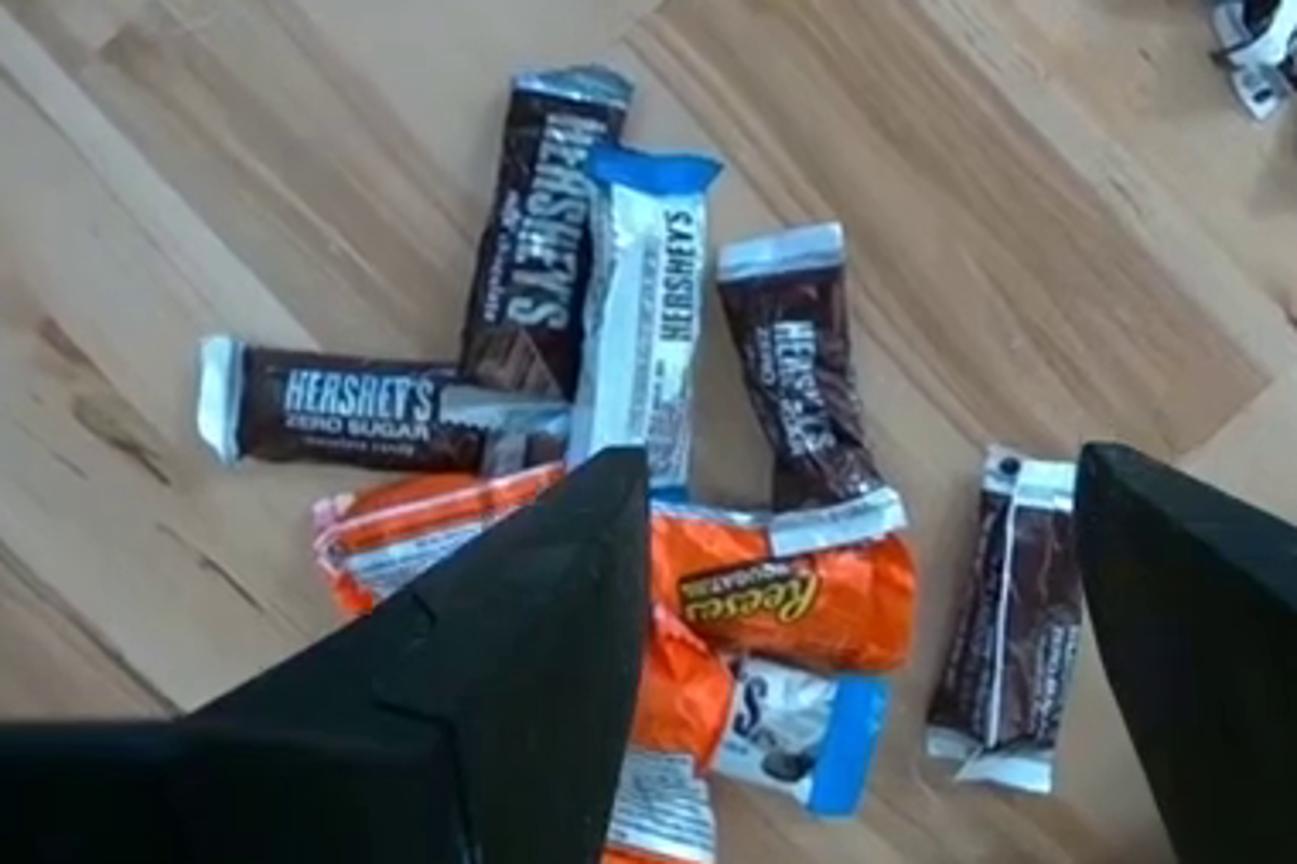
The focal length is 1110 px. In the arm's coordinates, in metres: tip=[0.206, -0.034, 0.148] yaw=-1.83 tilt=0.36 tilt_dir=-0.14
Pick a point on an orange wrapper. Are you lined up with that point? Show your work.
Orange wrapper: pixel (810, 609)
Going straight down, the gripper lands at: (851, 385)
Gap right in the image ≈ -0.010 m
Gap up in the image ≈ -0.052 m
Image right, in the arm's axes = (cos(yaw), sin(yaw)) = (cos(-1.83), sin(-1.83)) = (-0.256, -0.967)
Image up, in the arm's axes = (-sin(yaw), cos(yaw)) = (0.967, -0.256)
Move = gap right × image right + gap up × image up = -0.010 × (-0.256, -0.967) + (-0.052) × (0.967, -0.256) = (-0.048, 0.023) m
Goal = tip + move = (0.206, -0.034) + (-0.048, 0.023) = (0.158, -0.011) m
Length of the move = √((-0.048)² + 0.023²) = 0.053 m
Lined up (within 0.02 m)? 0.053 ≥ 0.02, so no
